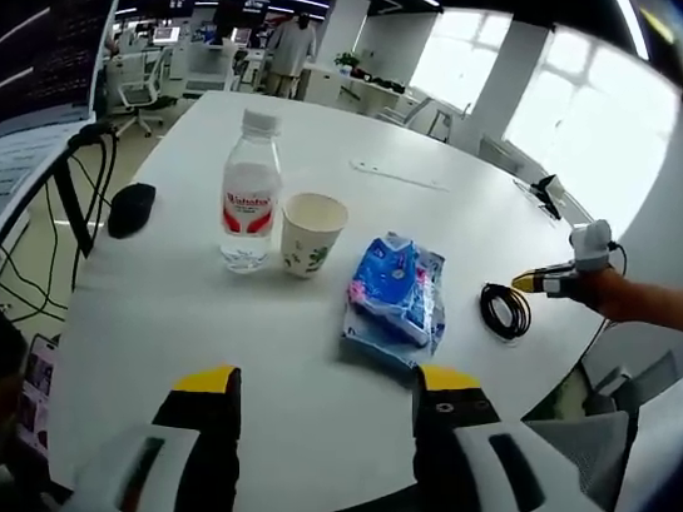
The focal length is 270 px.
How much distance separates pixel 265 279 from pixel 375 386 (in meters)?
0.168

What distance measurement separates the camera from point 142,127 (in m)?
1.893

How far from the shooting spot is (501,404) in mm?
260

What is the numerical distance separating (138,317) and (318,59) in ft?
19.236

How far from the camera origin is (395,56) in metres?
4.091

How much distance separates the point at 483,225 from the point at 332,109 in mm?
741

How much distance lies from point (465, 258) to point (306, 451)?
42.3cm

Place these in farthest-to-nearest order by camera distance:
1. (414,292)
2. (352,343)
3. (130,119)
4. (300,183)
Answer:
(130,119) → (300,183) → (414,292) → (352,343)

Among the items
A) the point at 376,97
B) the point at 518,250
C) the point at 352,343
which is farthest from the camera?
the point at 376,97

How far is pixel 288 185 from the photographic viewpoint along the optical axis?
44.7 centimetres

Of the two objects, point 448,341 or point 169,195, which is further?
point 169,195

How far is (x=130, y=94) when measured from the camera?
4.921 ft

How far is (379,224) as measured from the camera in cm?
44.8

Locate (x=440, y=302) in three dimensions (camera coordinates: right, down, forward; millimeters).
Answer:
(142, 66, 356)

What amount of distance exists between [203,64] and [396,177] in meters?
2.347

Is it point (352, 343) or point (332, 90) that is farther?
point (332, 90)

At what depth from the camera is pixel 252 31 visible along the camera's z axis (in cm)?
213.9

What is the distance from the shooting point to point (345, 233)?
401mm

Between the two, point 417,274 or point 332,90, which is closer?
point 417,274

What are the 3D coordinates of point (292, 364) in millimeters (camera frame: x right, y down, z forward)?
(-45, 103, 233)

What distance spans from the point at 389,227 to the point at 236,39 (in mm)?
3236

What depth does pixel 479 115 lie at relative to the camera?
2.740 m

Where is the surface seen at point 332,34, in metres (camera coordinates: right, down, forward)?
(-0.108, -4.587, 4.065)
